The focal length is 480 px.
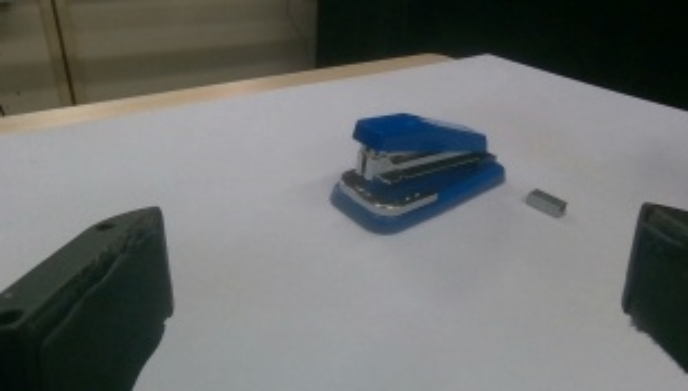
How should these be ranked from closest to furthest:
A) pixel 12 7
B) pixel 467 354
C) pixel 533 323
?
pixel 467 354 < pixel 533 323 < pixel 12 7

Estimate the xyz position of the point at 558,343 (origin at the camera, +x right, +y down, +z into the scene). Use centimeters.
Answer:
(10.0, 6.9, 22.2)

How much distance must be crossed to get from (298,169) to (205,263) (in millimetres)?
120

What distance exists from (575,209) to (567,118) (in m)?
0.20

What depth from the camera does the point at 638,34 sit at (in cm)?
85.8

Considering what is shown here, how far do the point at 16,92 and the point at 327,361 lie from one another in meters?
1.42

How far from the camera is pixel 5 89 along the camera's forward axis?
1252 millimetres

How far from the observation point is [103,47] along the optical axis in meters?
1.39

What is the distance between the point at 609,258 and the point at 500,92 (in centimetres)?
32.5

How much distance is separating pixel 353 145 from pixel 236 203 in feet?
0.42

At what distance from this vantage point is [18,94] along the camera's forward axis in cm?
127.7

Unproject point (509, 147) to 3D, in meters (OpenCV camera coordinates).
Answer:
(0.145, -0.042, 0.421)

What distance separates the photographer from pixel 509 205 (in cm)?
33.2

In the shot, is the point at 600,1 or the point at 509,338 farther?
the point at 600,1

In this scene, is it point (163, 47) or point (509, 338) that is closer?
point (509, 338)

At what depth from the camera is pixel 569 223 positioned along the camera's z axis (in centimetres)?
31.7

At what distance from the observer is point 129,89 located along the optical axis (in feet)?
4.90

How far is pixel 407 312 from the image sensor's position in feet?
0.76

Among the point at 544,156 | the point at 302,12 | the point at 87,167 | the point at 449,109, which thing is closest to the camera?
the point at 87,167

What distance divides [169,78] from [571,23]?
1.20 meters

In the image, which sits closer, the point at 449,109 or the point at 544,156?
the point at 544,156

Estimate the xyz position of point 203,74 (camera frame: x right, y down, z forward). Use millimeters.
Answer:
(-485, -417, 1651)

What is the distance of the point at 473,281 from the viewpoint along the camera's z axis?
0.26 metres
